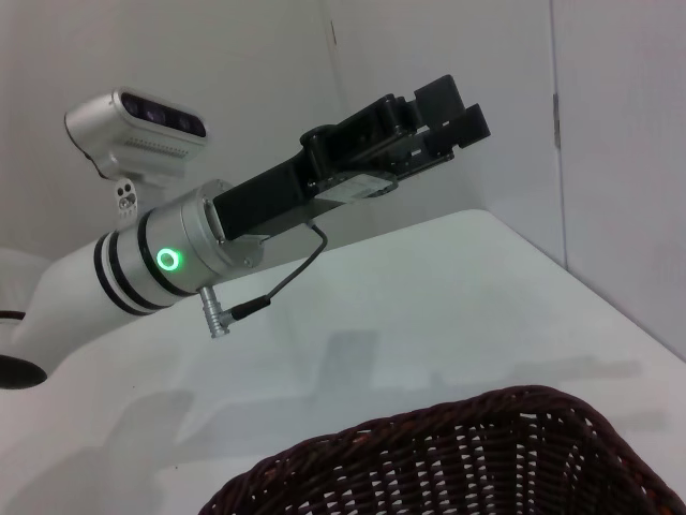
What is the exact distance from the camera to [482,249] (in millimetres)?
675

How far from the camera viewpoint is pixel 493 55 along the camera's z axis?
60.0 centimetres

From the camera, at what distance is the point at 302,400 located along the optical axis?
518 millimetres

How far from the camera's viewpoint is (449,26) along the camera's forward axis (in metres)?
0.670

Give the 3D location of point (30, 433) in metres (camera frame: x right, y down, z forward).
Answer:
(-0.280, 0.153, 0.574)

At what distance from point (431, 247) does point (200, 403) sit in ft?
0.973

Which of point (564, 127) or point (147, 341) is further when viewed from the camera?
point (147, 341)

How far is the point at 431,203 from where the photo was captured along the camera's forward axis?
87.5 centimetres

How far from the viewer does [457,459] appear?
371 mm

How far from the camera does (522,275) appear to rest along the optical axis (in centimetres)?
61.3

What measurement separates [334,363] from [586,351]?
201 mm

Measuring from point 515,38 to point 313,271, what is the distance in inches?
12.39

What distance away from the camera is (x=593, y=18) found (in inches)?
17.45

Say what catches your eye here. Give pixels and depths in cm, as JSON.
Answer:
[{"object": "table", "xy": [375, 323], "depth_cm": 59.2}]

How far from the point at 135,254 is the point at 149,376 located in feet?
0.966

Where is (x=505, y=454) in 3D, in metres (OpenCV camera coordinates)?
(0.087, 0.109, 0.365)

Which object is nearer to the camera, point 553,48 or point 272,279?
point 553,48

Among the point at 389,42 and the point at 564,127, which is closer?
the point at 564,127
